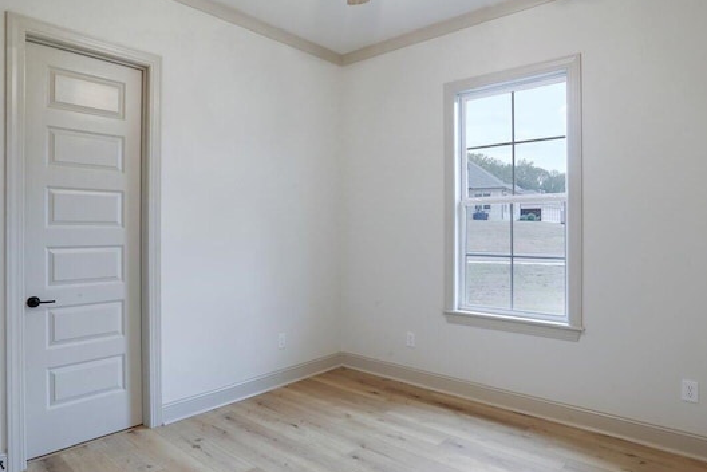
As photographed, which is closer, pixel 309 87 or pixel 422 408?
pixel 422 408

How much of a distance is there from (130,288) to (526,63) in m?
3.07

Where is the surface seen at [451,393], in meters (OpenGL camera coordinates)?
(0.77, -1.24, -3.68)

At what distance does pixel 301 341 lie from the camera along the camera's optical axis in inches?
161

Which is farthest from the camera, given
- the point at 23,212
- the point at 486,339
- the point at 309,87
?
the point at 309,87

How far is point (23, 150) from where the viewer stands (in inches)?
97.4

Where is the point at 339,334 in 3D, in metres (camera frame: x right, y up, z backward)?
(-0.14, -0.94, -4.45)

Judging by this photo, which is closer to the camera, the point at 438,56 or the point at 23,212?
the point at 23,212

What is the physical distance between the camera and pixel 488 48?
352 centimetres

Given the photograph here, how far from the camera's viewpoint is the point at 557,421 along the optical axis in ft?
10.4

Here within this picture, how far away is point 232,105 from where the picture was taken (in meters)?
3.50

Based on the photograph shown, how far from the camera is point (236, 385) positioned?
3.51 m

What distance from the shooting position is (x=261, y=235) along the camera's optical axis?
3730 millimetres

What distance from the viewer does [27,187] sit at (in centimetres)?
253

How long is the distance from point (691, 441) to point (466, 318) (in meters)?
1.51

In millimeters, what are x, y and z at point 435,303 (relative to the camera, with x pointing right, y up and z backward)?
(664, -549, -3804)

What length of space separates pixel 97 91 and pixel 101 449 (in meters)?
2.14

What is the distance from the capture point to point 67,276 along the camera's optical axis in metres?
2.70

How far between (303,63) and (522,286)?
2.57 m

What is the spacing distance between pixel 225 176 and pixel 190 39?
0.95 metres

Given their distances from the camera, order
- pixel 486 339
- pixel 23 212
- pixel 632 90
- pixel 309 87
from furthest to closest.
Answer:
pixel 309 87 → pixel 486 339 → pixel 632 90 → pixel 23 212

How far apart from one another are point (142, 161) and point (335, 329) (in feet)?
7.49

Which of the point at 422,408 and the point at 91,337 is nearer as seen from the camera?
the point at 91,337
